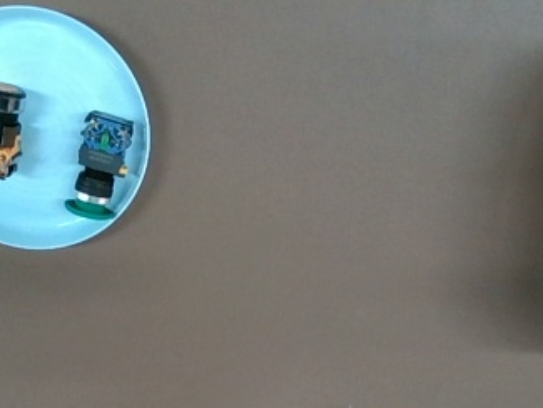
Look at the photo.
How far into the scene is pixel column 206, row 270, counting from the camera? Its depth is about 53.9 cm.
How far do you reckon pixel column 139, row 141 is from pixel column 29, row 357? It comes to 22.1 cm.
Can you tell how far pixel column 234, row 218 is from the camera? Looks like 52.9 cm.
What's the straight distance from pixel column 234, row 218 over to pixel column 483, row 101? ~21.1 cm
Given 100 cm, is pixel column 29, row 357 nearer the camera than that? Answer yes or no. Yes
